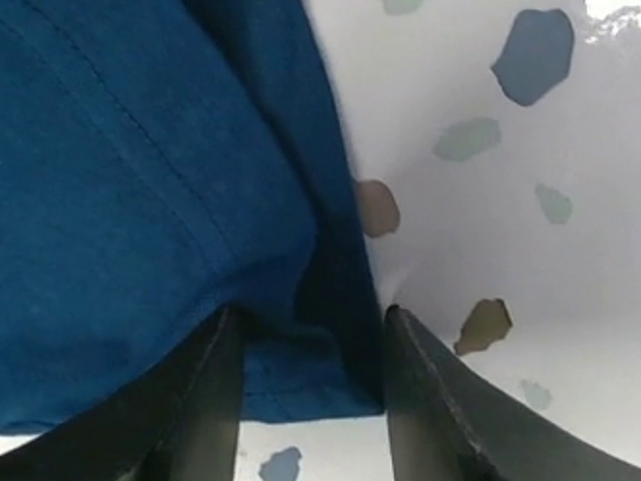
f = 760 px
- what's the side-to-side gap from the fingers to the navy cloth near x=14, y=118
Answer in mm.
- 52 mm left
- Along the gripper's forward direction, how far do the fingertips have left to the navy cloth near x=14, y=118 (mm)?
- about 19 mm
